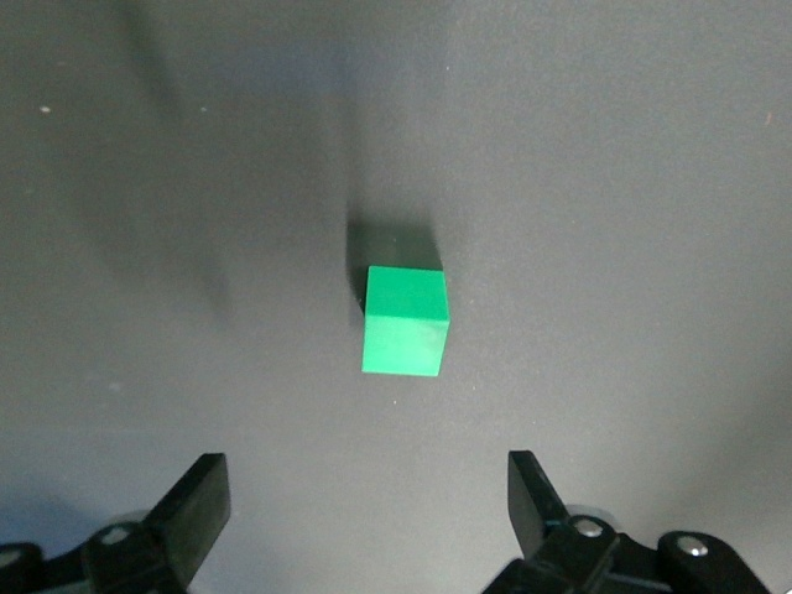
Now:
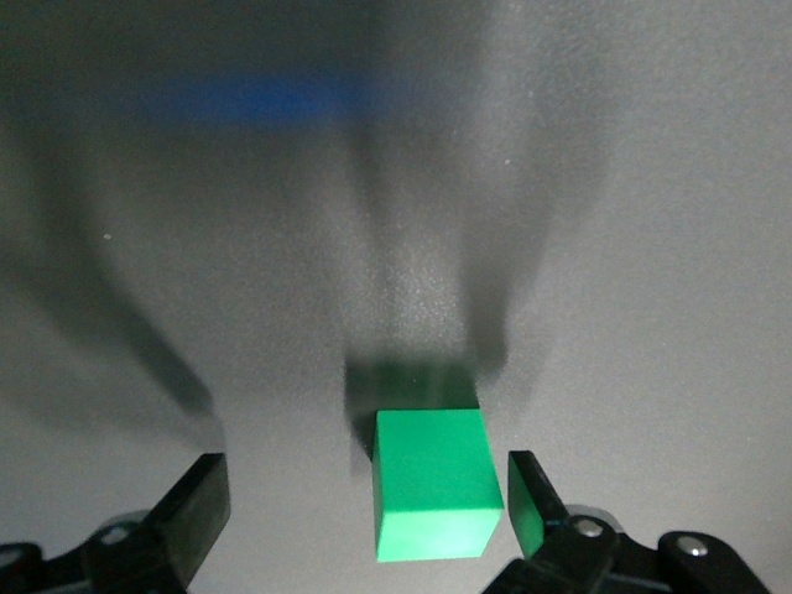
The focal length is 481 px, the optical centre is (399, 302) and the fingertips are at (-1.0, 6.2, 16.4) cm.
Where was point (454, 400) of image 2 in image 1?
[424, 260]
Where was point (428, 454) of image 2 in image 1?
[402, 290]
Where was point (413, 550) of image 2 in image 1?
[389, 357]
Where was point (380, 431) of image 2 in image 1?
[370, 276]
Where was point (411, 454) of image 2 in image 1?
[391, 290]
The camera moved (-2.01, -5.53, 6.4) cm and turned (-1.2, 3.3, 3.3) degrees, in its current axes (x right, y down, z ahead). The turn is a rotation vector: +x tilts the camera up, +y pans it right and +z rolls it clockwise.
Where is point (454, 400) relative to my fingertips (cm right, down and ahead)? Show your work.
Same point in image 1: (424, 260)
Lens distortion: small
With the camera's turn undone = (424, 260) rotated by (1.2, -3.3, -3.3) degrees = (394, 249)
Disparity in y = 249 - 400 = -151 px
Pixels from centre = 249 - 302 = -53 px
Depth = (focal length × move down - pixels from centre × move ahead) / disparity = (481 × (-5.53) - (-53) × 6.4) / (-151) = (-2659.93 - (-339.2)) / (-151) = -2320.73 / (-151) = 15.4 cm
Right of the camera = (x - centre x) × depth / focal length = (454 - 399) × 15.4 / 481 = 1.8 cm
Down from the camera = (y - centre y) × depth / focal length = (400 - 302) × 15.4 / 481 = 3.1 cm
Offset = (right, down, depth) - fingertips = (1.8, 3.1, 15.4) - (-1.0, 6.2, 16.4) = (2.8, -3.1, -1.0) cm
Would the fingertips close on that exact spot? no
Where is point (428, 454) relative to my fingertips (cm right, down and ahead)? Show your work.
Same point in image 1: (402, 290)
Lens distortion: small
With the camera's turn undone = (402, 290) rotated by (1.2, -3.3, -3.3) degrees = (373, 281)
Disparity in y = 281 - 454 = -173 px
Pixels from centre = 281 - 302 = -21 px
Depth = (focal length × move down - pixels from centre × move ahead) / disparity = (481 × (-5.53) - (-21) × 6.4) / (-173) = (-2659.93 - (-134.4)) / (-173) = -2525.53 / (-173) = 14.6 cm
Right of the camera = (x - centre x) × depth / focal length = (428 - 399) × 14.6 / 481 = 0.9 cm
Down from the camera = (y - centre y) × depth / focal length = (454 - 302) × 14.6 / 481 = 4.6 cm
Offset = (right, down, depth) - fingertips = (0.9, 4.6, 14.6) - (-1.0, 6.2, 16.4) = (1.9, -1.6, -1.8) cm
Would the fingertips close on that exact spot? maybe
